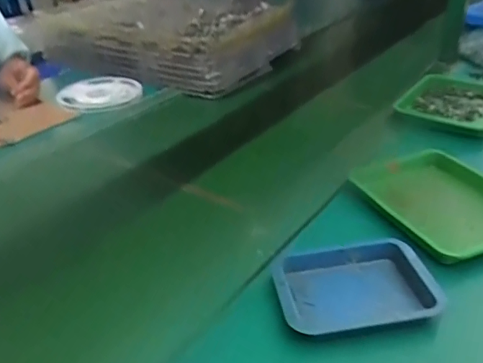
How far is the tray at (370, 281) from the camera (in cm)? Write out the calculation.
Edges: (278, 298), (433, 276)
Real size ≈ 16.4 cm
Size in the image = √((433 − 278)² + (298 − 276)²) = 157 px
Focal length ≈ 480 px
Depth = focal length × real size / size in the image = 480 × 16.4 / 157 = 50.1 cm
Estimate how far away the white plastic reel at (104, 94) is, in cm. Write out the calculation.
Edges: (56, 99), (143, 87)
Real size ≈ 18.9 cm
Size in the image = √((143 − 56)² + (99 − 87)²) = 88 px
Depth = focal length × real size / size in the image = 480 × 18.9 / 88 = 103.1 cm
